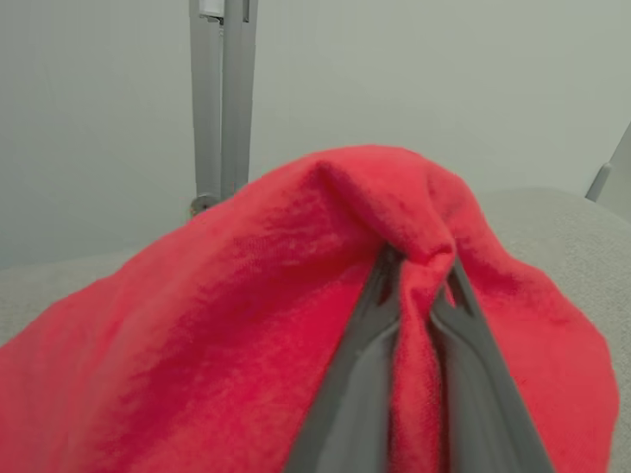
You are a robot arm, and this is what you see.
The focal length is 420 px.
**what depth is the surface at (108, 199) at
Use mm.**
577 mm

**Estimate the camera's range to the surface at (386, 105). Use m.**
0.660 m

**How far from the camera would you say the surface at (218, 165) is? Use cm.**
61.3 cm

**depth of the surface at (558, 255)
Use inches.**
15.5 in

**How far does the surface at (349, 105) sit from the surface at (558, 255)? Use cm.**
37.9 cm

